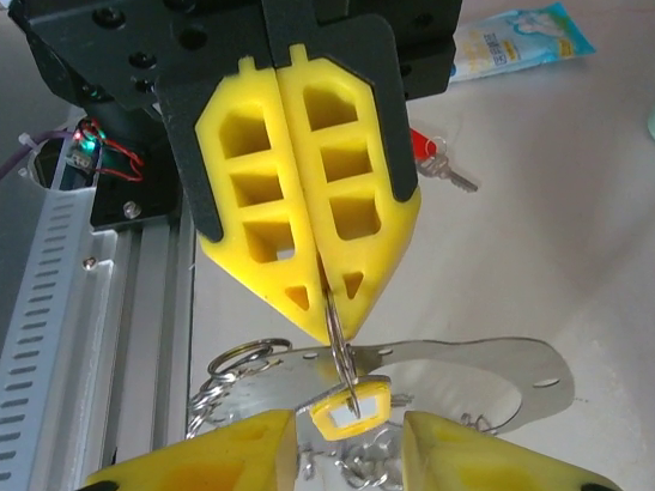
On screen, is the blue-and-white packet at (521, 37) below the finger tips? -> no
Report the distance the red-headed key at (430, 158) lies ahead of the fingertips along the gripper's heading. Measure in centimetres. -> around 31 centimeters
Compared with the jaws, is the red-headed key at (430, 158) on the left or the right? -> right
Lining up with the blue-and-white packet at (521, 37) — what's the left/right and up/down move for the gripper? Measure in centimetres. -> 16 centimeters to the right / 7 centimeters up
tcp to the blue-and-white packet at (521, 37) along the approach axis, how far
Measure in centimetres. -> around 40 centimeters
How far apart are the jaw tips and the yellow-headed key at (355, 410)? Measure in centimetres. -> around 3 centimeters
